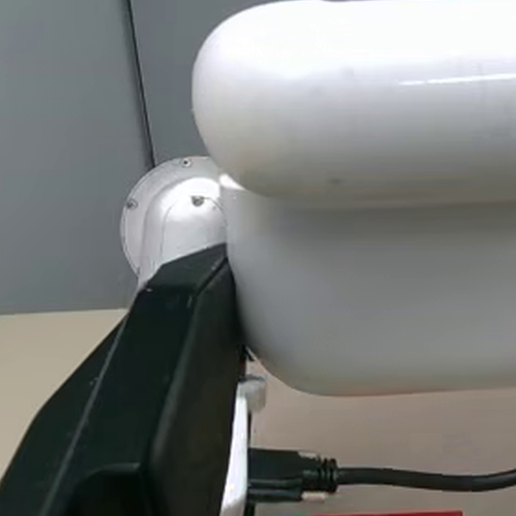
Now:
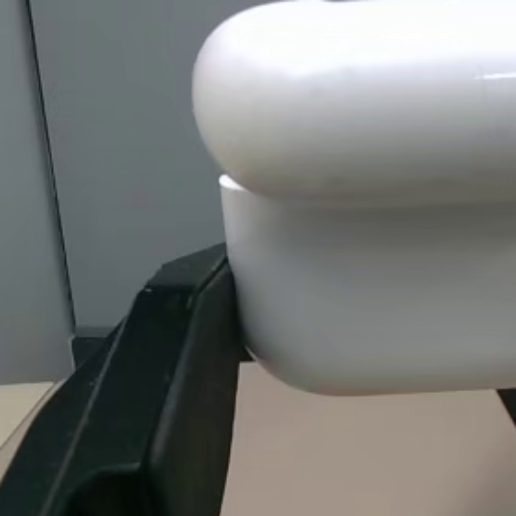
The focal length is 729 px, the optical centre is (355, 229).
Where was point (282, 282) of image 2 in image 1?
moved
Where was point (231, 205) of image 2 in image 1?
on the gripper
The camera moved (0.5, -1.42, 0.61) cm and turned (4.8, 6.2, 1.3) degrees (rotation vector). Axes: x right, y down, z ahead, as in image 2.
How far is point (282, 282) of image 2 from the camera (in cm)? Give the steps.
In image 1: it moved, so can't triangulate
Estimated depth ≈ 8.8 cm
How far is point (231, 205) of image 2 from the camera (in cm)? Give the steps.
In image 1: it moves with the camera, so can't triangulate
Estimated depth ≈ 8.7 cm
